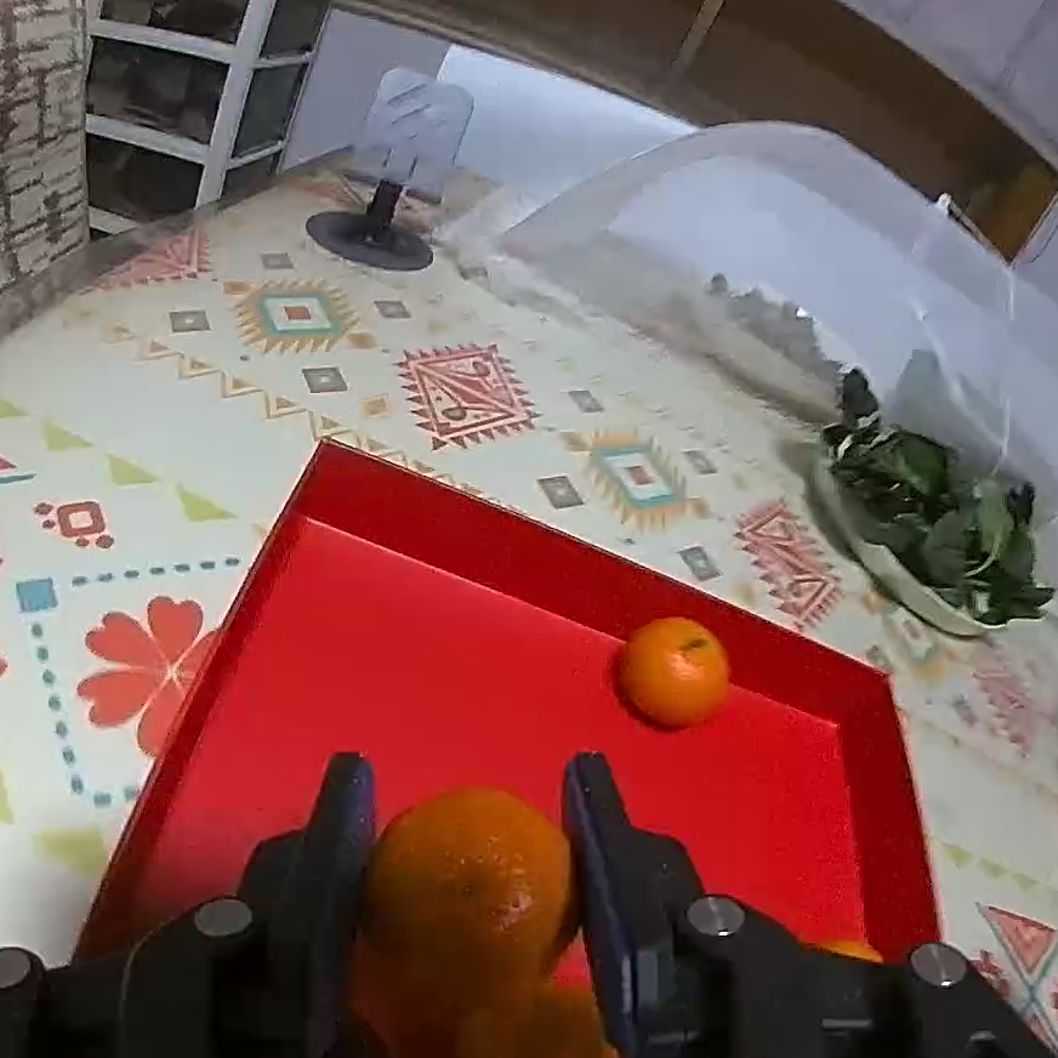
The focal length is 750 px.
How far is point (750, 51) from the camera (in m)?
1.112
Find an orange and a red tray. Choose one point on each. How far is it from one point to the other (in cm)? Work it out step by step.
Orange: pixel (673, 675), depth ≈ 22.8 cm
Red tray: pixel (417, 625), depth ≈ 23.5 cm
Difference in the image plane ≈ 8.2 cm
Depth difference = 23.5 - 22.8 = 0.7 cm
Distance = sqrt(difference in the image plane^2 + depth difference^2) = sqrt(8.2^2 + 0.7^2) = 8.2 cm
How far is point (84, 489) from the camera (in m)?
0.224
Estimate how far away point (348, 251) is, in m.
0.404
